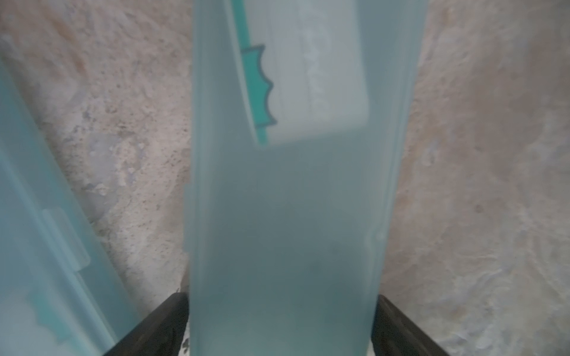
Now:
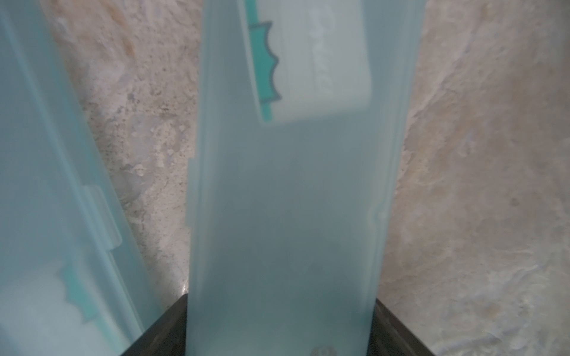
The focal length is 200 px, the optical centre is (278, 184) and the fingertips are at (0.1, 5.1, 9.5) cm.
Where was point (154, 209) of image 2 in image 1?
[119, 227]
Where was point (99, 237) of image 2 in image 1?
[64, 259]
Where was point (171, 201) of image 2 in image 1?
[136, 219]
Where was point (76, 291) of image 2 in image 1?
[48, 314]
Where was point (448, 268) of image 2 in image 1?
[414, 275]
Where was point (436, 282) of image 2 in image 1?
[403, 289]
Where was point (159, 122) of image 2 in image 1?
[117, 140]
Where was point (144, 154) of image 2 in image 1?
[105, 173]
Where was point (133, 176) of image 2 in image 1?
[95, 196]
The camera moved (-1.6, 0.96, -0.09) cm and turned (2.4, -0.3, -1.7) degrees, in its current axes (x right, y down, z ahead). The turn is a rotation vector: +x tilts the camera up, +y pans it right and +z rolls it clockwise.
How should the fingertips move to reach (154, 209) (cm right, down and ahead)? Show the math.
Same point in image 1: (119, 227)
Lens distortion: small
Corrected for the turn = (119, 227) rotated by (-2.4, 0.3, 1.7) degrees = (118, 231)
Shift in x = 118 - 154 = -36 px
Pixels from centre = 118 - 278 = -160 px
Depth = (focal length * move right - pixels from centre * move ahead) / shift = (200 * (-1.6) - (-160) * (-0.09)) / (-36) = (-320 - 14.4) / (-36) = -334.4 / (-36) = 9.3 cm
Right of the camera: about -5.8 cm
Down from the camera: about 1.0 cm
Offset = (right, down, depth) - fingertips = (-5.8, 1.0, 9.3) - (0.1, 5.1, 9.5) = (-5.9, -4.1, -0.2) cm
Is that point where the fingertips would close? no
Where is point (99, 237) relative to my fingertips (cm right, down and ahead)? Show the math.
Same point in image 1: (64, 259)
Lens distortion: small
Corrected for the turn = (64, 259) rotated by (-2.4, 0.3, 1.7) degrees = (61, 262)
Shift in x = 61 - 99 = -38 px
Pixels from centre = 61 - 278 = -217 px
Depth = (focal length * move right - pixels from centre * move ahead) / shift = (200 * (-1.6) - (-217) * (-0.09)) / (-38) = (-320 - 19.53) / (-38) = -339.53 / (-38) = 8.9 cm
Right of the camera: about -8.0 cm
Down from the camera: about 2.2 cm
Offset = (right, down, depth) - fingertips = (-8.0, 2.2, 8.9) - (0.1, 5.1, 9.5) = (-8.1, -2.9, -0.6) cm
Is that point where the fingertips would close? no
